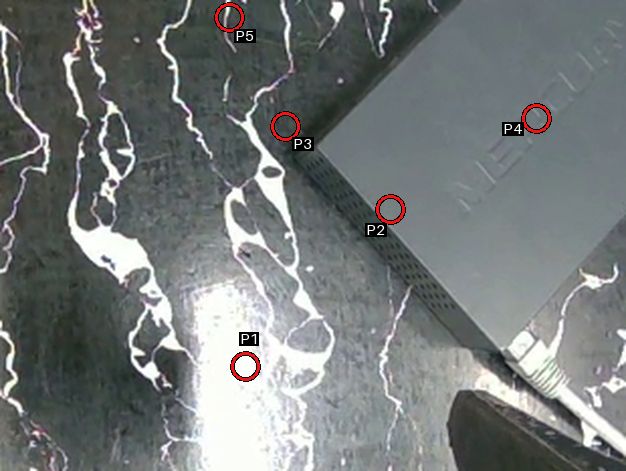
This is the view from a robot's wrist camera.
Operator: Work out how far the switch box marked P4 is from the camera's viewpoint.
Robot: 29.4 cm
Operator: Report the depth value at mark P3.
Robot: 29.1 cm
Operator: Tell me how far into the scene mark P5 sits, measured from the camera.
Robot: 28.8 cm
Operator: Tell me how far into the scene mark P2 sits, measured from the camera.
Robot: 27.4 cm
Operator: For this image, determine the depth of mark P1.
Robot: 27.9 cm
